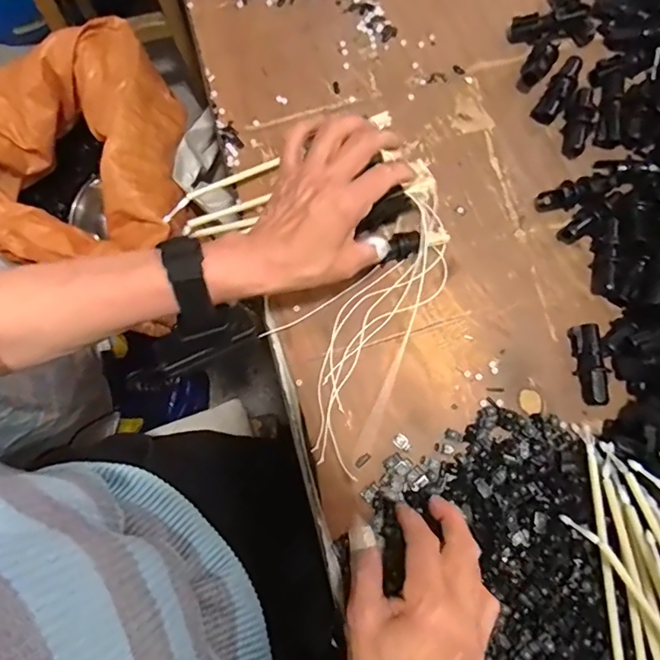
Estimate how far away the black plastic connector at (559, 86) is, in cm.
48.5
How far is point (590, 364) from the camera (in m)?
0.416
